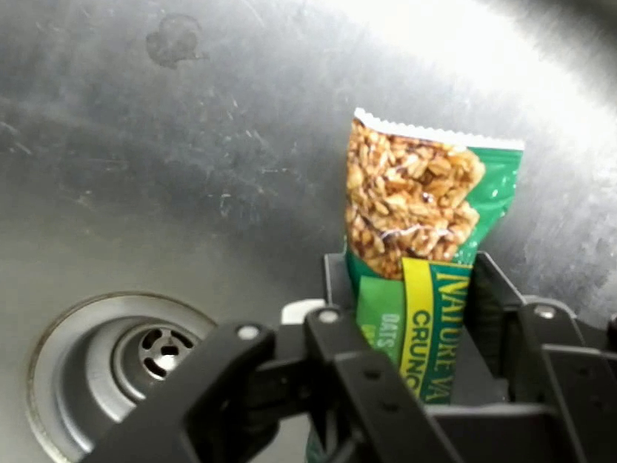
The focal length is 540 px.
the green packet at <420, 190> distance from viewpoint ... 15 centimeters
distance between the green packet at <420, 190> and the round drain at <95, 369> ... 24 centimeters
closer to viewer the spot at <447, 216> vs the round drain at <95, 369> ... The spot at <447, 216>
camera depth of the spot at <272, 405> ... 12 centimeters
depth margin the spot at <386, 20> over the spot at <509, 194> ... 7 centimeters
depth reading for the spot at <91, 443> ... 29 centimeters
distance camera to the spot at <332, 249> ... 25 centimeters
